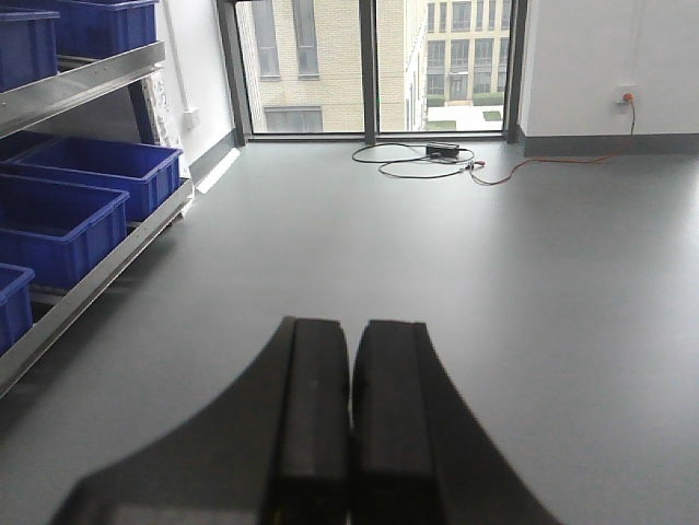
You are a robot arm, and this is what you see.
In this photo, of point column 96, row 181 and point column 189, row 224, the one closer to the camera is point column 96, row 181.
In this image, the depth of point column 452, row 83 is roughly 9.8 ft.
The z-distance from the camera to point column 98, row 392 is 4.7 ft.
Looking at point column 653, row 105 and point column 127, row 114, the one further back is point column 653, row 105.
